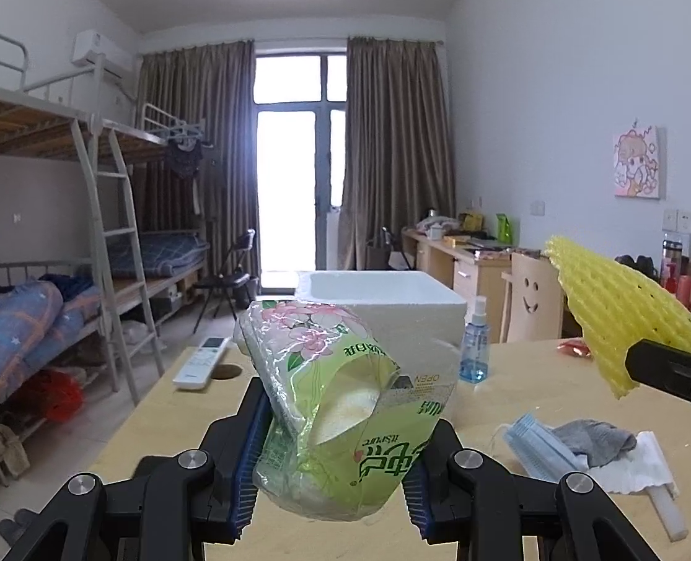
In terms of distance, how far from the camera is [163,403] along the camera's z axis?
45.5 centimetres

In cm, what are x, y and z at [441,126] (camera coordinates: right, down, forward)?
(98.8, -157.3, 358.8)

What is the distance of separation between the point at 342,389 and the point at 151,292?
265.2cm

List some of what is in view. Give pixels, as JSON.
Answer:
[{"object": "green tissue pack", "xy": [332, 415]}, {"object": "white foam box", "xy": [388, 300]}]

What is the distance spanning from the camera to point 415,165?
144.36 inches

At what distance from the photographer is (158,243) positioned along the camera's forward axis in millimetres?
3214

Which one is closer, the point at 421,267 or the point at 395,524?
the point at 395,524

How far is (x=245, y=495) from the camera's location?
7.2 centimetres

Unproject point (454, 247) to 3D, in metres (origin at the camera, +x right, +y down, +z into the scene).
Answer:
(0.670, -0.200, 2.278)

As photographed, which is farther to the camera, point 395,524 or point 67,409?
point 67,409

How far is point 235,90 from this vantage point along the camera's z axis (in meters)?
3.423

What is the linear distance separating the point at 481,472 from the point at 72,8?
12.577 ft

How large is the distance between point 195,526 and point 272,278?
4.010 meters

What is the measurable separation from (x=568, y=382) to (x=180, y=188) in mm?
3850

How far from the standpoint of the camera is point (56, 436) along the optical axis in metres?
1.271

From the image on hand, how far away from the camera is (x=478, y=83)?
2820mm

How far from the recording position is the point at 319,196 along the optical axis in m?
3.852

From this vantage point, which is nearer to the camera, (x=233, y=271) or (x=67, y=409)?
(x=67, y=409)
